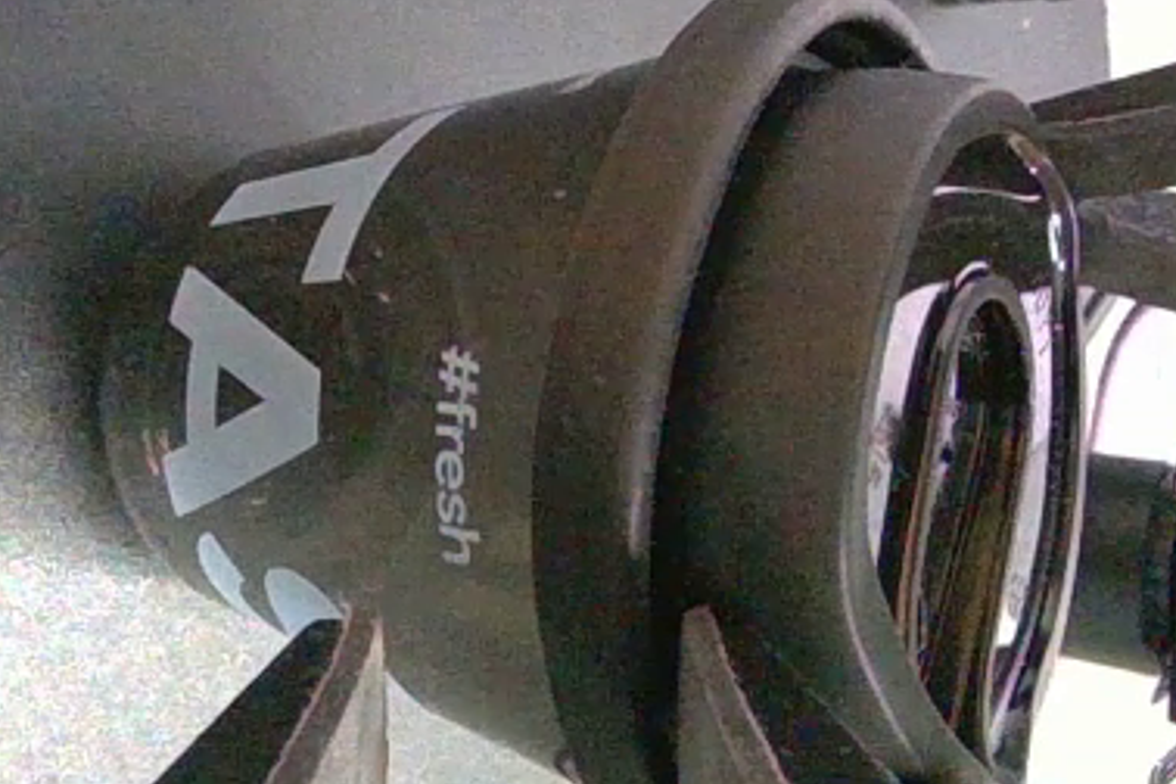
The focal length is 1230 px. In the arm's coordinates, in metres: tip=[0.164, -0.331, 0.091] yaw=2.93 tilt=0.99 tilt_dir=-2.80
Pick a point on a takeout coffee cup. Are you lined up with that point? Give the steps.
Takeout coffee cup: pixel (350, 412)
Spot straight below the gripper: (532, 688)
Error right in the picture ~ 0.004 m
Error up in the picture ~ 0.019 m
Picture right, in the arm's axes = (cos(yaw), sin(yaw)) = (cos(2.93), sin(2.93)) = (-0.978, 0.210)
Picture up, in the arm's axes = (-sin(yaw), cos(yaw)) = (-0.210, -0.978)
Move = error right * picture right + error up * picture up = 0.004 * (-0.978, 0.210) + 0.019 * (-0.210, -0.978) = (-0.008, -0.018) m
Target = tip + move = (0.164, -0.331) + (-0.008, -0.018) = (0.156, -0.349) m
Length of the move = sqrt((-0.008)**2 + (-0.018)**2) = 0.01970 m
Lined up (within 0.02 m)? 0.01970 < 0.02, so yes
